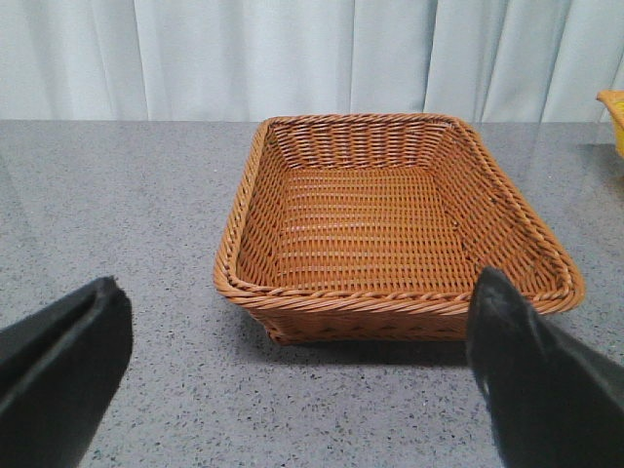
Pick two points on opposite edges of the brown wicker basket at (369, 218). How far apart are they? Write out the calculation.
Physical size ~ 24.2 cm
Opposite edges: (224, 231), (544, 223)
Apparent size = sqrt((544 - 224)**2 + (231 - 223)**2) = 320 px
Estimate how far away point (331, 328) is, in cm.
32.2
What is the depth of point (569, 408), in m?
0.073
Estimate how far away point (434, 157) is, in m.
0.566
